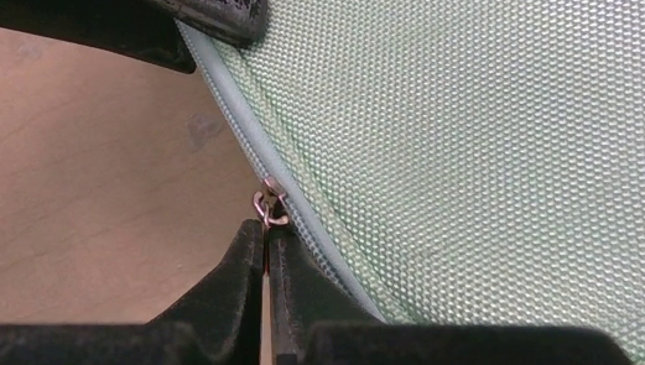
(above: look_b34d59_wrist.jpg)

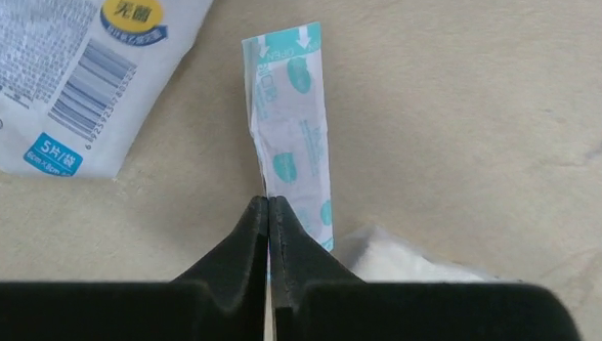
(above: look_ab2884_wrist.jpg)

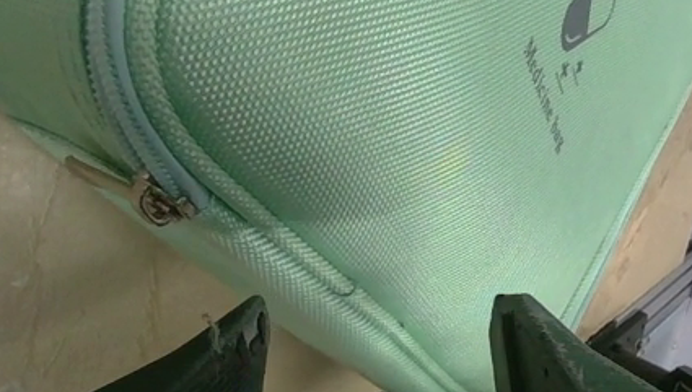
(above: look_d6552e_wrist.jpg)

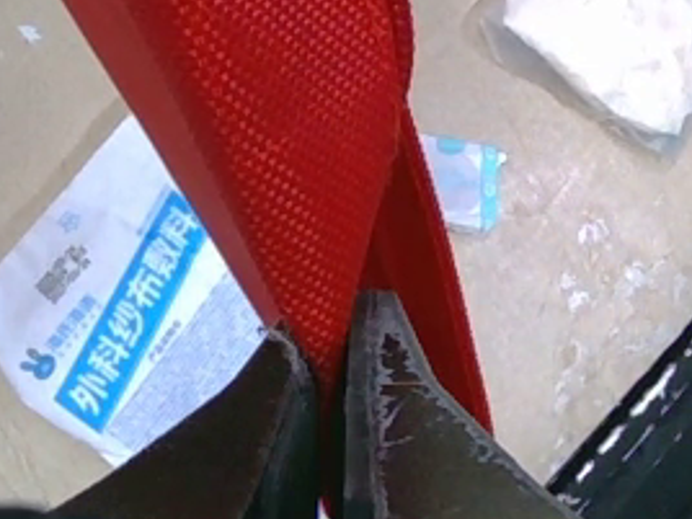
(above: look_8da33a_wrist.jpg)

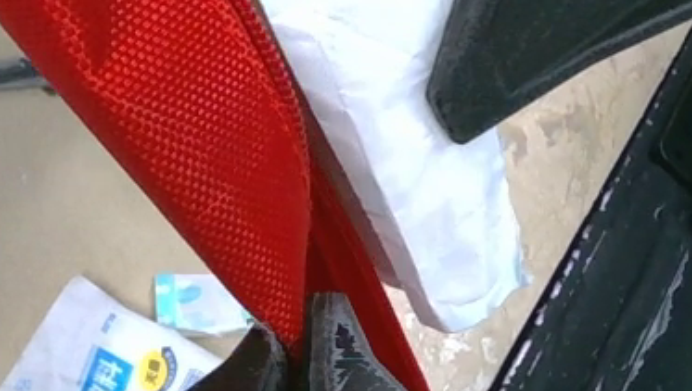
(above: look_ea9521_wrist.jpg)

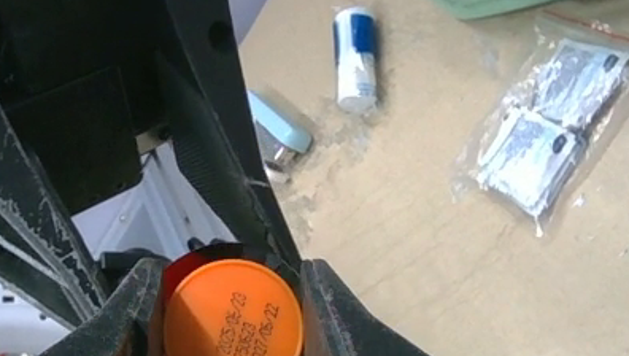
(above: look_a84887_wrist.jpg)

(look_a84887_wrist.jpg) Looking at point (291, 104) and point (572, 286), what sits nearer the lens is point (572, 286).
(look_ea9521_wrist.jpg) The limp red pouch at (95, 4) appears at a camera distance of 8.8 cm.
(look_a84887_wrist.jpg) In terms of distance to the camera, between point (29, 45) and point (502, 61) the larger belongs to point (502, 61).
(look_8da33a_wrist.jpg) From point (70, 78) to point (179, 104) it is 26.1 cm.
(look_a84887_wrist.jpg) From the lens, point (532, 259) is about 42.7 cm away.
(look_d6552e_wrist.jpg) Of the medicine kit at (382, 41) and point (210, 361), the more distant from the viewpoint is the medicine kit at (382, 41).
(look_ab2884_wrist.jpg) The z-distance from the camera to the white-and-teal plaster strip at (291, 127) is 15.6 cm.
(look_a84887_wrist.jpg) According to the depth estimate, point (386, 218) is 52.1 cm from the camera.
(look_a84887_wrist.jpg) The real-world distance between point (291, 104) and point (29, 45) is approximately 46.1 cm.
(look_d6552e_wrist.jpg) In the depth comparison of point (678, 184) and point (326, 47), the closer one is point (326, 47).
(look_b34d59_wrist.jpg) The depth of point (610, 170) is 11.9 cm.
